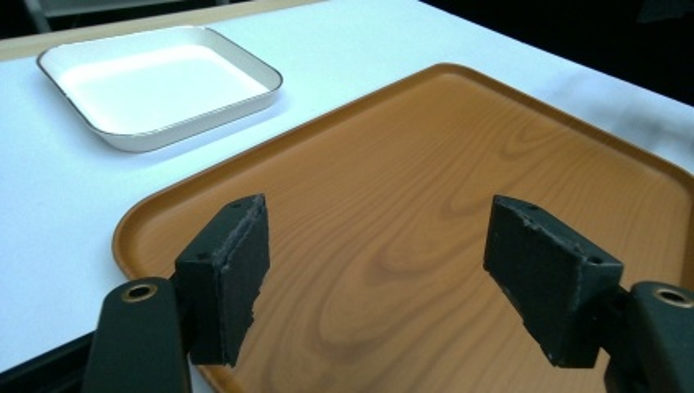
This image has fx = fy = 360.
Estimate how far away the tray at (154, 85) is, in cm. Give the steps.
Actual size ≈ 16.1 cm
Edge pixels: (73, 102), (273, 70)
Size in pixels = √((273 − 73)² + (102 − 70)²) = 203 px
Distance from the camera = focal length × actual size ÷ size in pixels = 360 × 16.1 ÷ 203 = 28.6 cm
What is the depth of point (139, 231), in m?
0.197
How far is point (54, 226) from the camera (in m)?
0.199
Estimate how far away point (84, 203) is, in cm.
21.3
